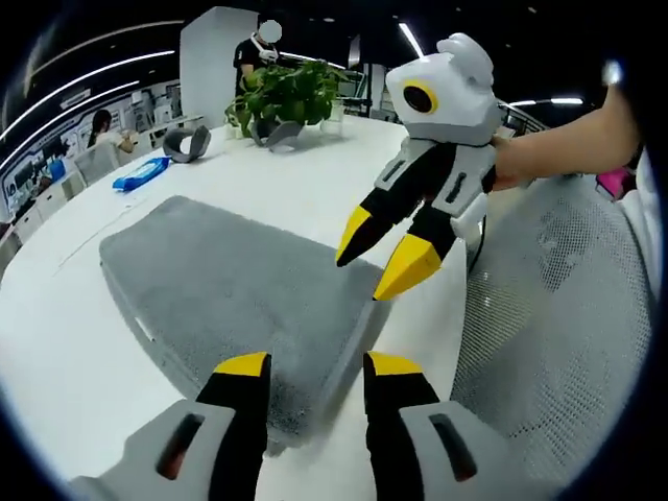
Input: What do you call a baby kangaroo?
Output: A joey
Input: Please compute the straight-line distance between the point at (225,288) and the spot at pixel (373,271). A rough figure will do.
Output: about 149 millimetres
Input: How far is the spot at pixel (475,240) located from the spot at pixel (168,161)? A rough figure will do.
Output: about 767 millimetres
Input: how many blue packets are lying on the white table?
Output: Just one
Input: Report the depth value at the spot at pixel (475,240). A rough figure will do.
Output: about 277 millimetres
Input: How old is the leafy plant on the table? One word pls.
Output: Unknown
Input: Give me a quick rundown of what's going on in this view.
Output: A gripper with yellow-tipped black fingers is over a white table with a flat grey object on it, and a second similar gripper reaches in from the right on someone's arm. Further back on the table are a blue packet, some grey curved items and a leafy green plant. People and desks are visible in the room behind.
